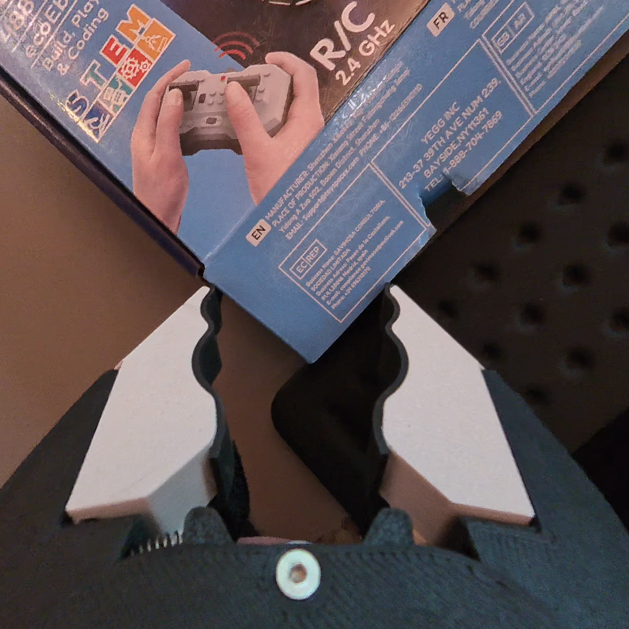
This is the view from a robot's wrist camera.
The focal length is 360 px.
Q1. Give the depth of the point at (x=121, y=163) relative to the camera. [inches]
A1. 5.0 inches.

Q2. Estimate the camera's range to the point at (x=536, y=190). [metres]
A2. 0.149 metres.

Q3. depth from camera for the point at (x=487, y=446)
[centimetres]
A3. 7.2 centimetres.

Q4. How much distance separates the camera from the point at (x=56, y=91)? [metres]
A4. 0.129 metres.

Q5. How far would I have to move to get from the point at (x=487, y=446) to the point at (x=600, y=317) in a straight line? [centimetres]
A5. 10.5 centimetres.

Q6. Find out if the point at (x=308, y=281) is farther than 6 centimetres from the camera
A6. Yes.

